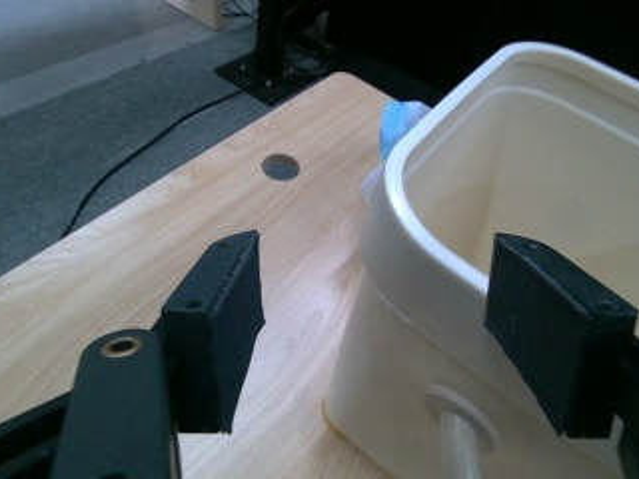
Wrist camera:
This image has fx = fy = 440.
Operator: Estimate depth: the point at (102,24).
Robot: 1.85 meters
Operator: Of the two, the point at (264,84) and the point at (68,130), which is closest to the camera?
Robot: the point at (68,130)
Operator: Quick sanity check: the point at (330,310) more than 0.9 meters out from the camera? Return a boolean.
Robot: false
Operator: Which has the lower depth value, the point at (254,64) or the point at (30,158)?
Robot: the point at (30,158)
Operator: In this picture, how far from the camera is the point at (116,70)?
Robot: 1.68 meters
